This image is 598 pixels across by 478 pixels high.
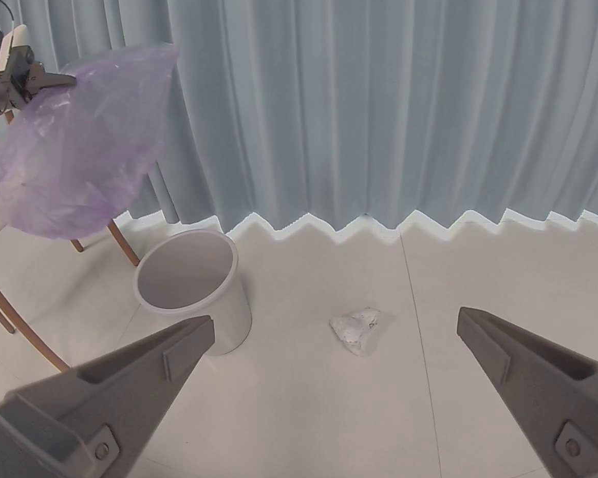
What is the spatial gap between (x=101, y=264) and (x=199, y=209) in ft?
1.44

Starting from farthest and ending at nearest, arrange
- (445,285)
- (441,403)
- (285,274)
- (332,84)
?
(285,274) > (445,285) > (332,84) > (441,403)

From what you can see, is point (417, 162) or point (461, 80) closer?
point (461, 80)

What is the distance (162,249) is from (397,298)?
1.997ft

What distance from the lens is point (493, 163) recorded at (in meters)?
0.68

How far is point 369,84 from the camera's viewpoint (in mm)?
620

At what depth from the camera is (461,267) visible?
2.386 ft

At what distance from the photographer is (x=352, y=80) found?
1.938ft

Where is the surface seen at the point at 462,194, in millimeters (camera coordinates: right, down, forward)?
(515, -127, 738)

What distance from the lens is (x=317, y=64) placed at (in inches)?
22.78

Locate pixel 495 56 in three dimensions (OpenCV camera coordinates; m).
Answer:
(0.487, -0.441, 0.450)

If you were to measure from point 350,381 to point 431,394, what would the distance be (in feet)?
0.58

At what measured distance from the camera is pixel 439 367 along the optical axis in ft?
1.77

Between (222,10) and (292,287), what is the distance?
0.81m

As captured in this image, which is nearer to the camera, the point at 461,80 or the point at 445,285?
the point at 461,80

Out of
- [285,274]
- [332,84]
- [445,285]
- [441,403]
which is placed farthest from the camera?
[285,274]

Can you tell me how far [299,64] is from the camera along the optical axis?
630 millimetres

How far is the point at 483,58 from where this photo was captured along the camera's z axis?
17.87 inches

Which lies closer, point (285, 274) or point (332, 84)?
point (332, 84)

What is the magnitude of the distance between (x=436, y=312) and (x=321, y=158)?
0.54 metres

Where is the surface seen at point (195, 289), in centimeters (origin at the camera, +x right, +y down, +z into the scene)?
(-27.6, 13.9, 71.1)

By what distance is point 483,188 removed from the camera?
758 millimetres

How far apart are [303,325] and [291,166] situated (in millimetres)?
473
